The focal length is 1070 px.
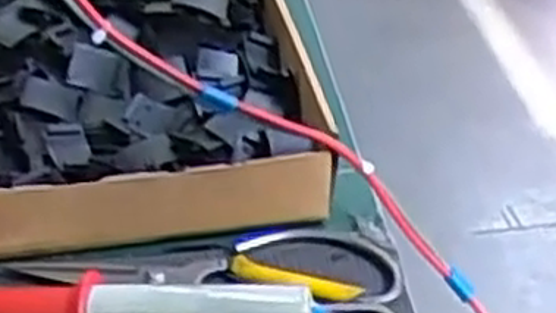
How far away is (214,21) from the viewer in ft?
2.236

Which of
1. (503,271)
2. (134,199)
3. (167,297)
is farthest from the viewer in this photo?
(503,271)

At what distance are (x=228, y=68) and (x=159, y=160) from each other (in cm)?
8.3

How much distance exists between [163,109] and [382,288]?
0.604 feet

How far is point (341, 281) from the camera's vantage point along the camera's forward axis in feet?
1.792

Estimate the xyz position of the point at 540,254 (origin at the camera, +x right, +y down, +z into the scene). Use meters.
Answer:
(0.414, 0.156, 1.705)

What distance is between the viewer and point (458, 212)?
1.896 metres

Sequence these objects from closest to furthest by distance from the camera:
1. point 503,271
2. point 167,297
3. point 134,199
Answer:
point 167,297, point 134,199, point 503,271

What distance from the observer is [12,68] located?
0.645 meters

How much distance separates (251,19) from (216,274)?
0.656 ft

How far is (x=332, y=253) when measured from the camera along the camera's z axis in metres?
0.577

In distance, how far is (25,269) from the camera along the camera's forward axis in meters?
0.558

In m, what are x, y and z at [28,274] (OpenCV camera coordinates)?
(-0.130, 0.061, 0.548)

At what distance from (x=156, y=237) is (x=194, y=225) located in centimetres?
2.2

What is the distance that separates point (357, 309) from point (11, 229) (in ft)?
0.605

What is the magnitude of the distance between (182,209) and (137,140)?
70 mm

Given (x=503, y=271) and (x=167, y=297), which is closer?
(x=167, y=297)

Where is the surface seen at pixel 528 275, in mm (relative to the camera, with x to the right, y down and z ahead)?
(386, 184, 1664)

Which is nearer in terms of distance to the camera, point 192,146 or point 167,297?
point 167,297

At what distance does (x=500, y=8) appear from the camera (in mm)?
2367

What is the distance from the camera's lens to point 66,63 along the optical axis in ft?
2.164

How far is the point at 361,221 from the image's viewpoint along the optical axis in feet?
1.972
